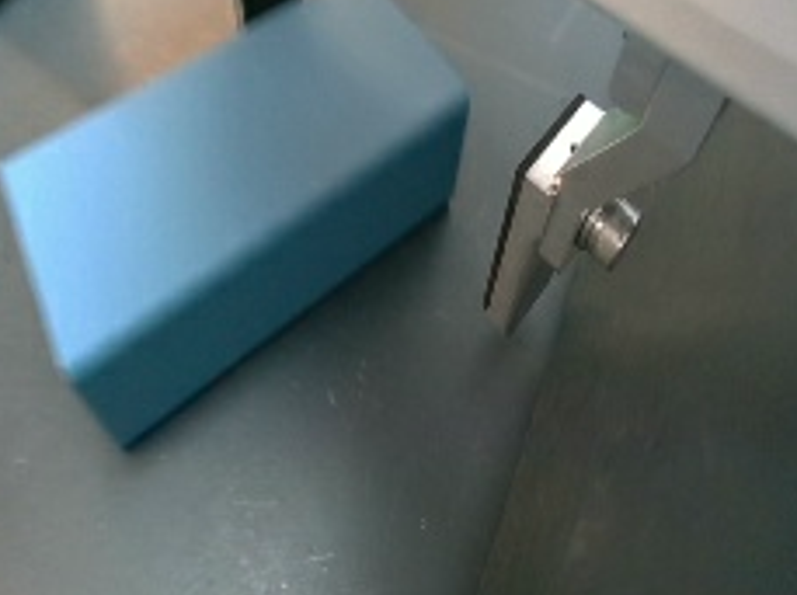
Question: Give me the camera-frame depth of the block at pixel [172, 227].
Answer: 114 mm

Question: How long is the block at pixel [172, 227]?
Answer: 100 mm

